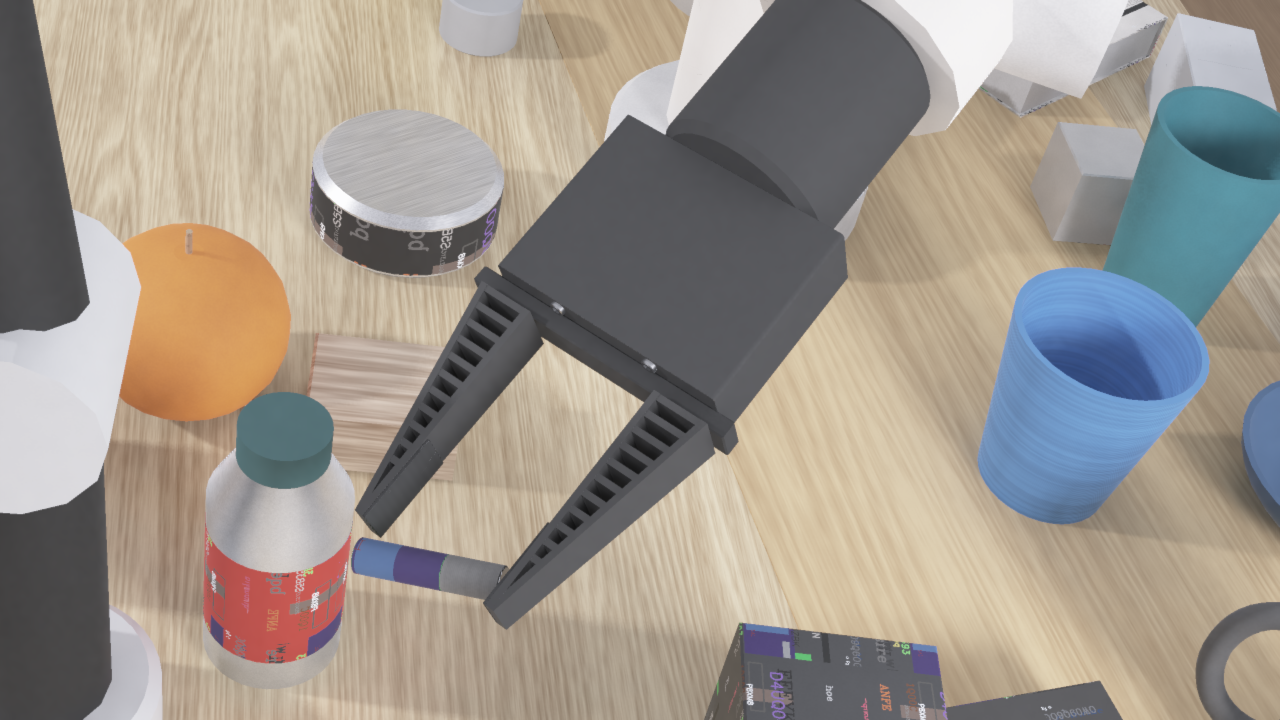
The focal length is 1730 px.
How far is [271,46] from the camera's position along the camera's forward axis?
0.87 m

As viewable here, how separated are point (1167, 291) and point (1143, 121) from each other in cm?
19.9

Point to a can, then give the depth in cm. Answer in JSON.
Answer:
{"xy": [405, 193], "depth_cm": 75.2}

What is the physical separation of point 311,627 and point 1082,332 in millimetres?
350

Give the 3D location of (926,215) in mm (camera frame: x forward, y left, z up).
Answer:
(870, -144, 73)

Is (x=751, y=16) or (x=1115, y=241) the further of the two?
(x=1115, y=241)

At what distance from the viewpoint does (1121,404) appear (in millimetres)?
663

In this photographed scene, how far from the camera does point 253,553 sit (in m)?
0.55

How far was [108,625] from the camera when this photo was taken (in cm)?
53.0

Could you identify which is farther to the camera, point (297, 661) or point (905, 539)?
point (905, 539)

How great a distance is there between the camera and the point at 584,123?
0.87 metres

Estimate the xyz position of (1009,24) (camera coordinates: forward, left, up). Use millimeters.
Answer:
(534, -114, 103)

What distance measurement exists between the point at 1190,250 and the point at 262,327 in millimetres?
416

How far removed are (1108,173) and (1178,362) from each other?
0.17 meters

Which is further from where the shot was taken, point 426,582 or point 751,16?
point 751,16

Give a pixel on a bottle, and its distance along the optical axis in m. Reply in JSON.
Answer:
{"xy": [277, 545], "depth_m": 0.549}

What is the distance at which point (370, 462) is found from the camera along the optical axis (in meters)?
0.67

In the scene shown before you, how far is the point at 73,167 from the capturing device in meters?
0.78

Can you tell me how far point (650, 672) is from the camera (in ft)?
2.08
